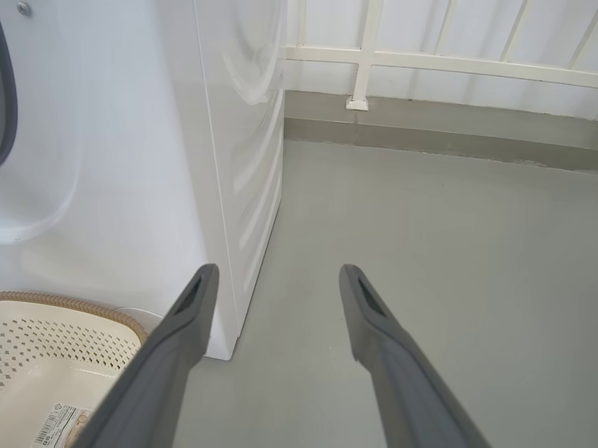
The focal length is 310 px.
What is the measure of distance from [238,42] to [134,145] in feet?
0.47

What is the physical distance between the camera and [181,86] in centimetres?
17.7

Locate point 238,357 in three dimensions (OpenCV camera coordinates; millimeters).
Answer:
(-90, 198, 443)

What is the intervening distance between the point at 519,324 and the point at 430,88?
2.522 ft

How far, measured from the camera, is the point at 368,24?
812 mm

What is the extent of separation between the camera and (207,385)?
41.5 centimetres

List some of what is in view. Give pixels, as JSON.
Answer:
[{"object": "grey rubber ring", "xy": [5, 93]}]

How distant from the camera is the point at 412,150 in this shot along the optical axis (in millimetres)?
911

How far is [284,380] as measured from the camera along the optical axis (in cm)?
42.7

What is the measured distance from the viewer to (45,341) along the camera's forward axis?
0.38m

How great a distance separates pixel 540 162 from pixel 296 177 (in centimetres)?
68.7

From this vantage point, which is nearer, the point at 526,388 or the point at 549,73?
the point at 526,388

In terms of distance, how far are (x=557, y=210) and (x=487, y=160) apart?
216 mm

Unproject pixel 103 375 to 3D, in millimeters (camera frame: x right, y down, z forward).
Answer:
(-274, 214, 397)

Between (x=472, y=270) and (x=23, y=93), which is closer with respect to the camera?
(x=23, y=93)

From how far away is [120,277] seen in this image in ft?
1.00

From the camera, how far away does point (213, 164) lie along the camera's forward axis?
0.24 meters

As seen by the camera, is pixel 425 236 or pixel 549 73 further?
pixel 549 73
